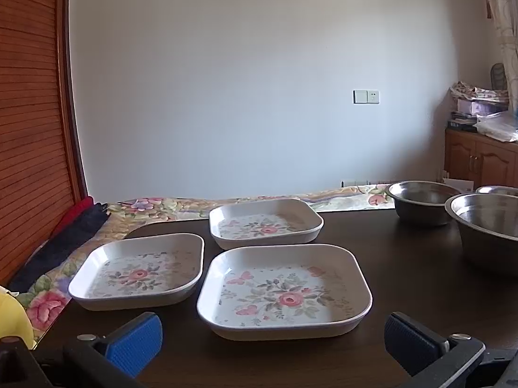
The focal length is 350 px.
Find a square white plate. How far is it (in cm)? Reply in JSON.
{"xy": [301, 291], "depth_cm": 33.9}
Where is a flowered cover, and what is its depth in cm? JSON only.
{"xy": [46, 300], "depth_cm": 68.7}
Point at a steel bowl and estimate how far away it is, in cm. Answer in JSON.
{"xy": [427, 207], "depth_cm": 44.7}
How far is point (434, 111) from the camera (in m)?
2.10
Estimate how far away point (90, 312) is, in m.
0.32
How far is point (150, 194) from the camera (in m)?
2.22
